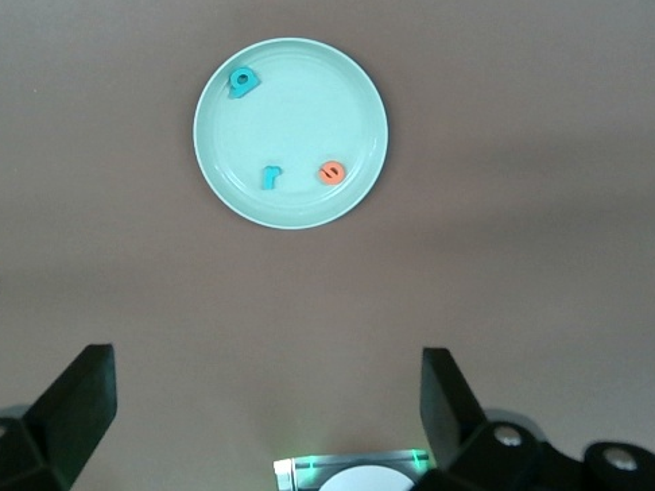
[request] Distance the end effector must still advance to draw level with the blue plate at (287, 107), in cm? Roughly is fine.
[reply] Something like 40 cm.
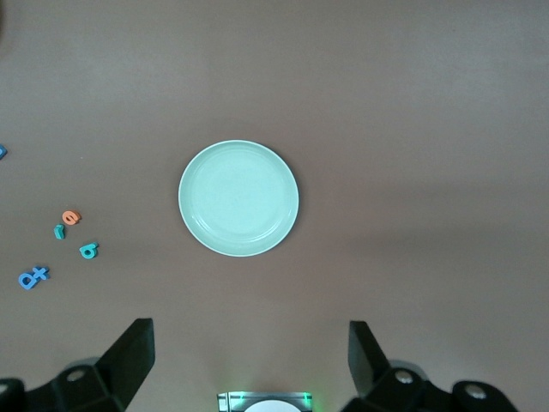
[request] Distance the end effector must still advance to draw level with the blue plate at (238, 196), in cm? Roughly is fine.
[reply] Something like 41 cm.
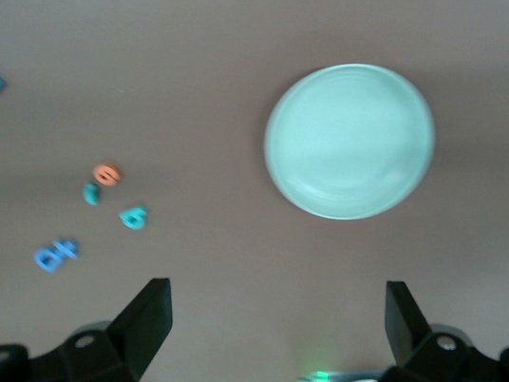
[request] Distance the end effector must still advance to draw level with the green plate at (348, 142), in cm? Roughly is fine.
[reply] Something like 30 cm.
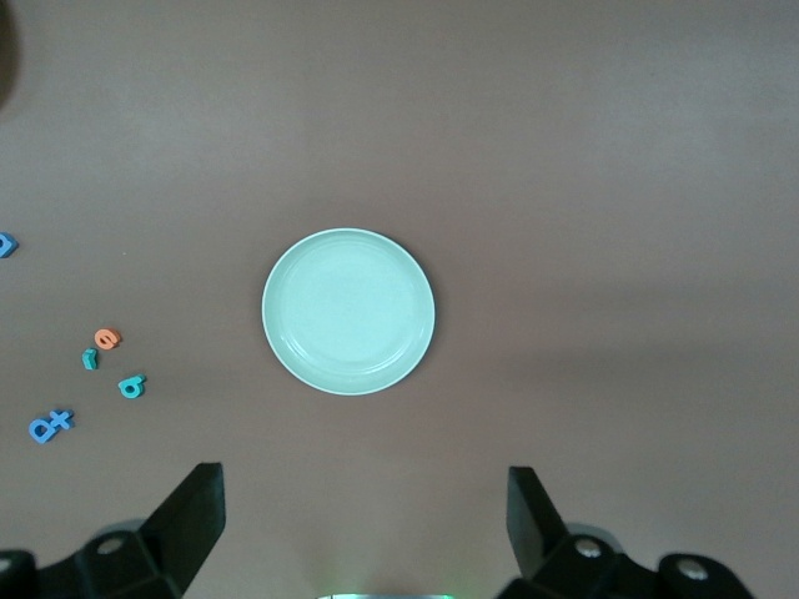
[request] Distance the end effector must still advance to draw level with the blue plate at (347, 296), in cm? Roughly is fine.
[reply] Something like 41 cm.
